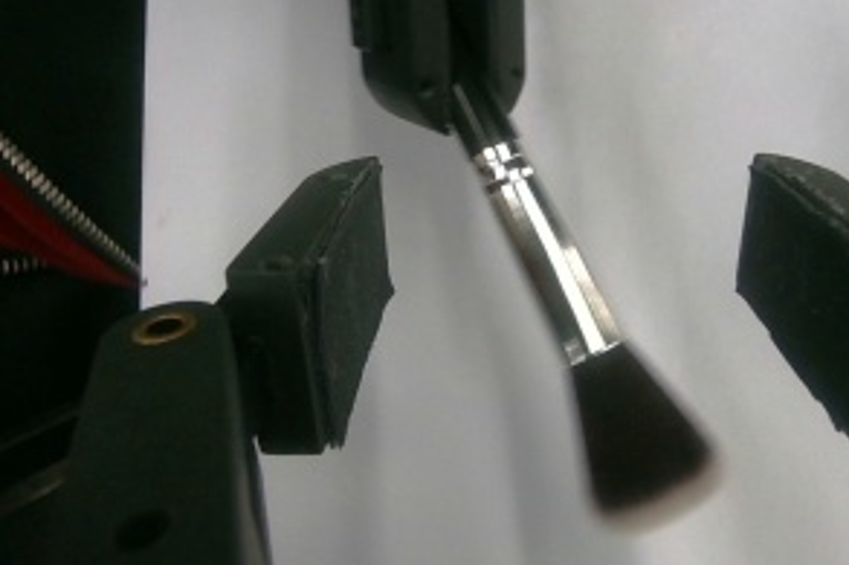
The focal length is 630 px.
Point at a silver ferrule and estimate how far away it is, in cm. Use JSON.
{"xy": [578, 314], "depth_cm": 12.1}
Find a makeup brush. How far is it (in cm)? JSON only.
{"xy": [650, 465], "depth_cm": 11.5}
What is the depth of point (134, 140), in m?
0.216
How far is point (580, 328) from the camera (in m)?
0.120
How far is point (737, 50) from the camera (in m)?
0.206
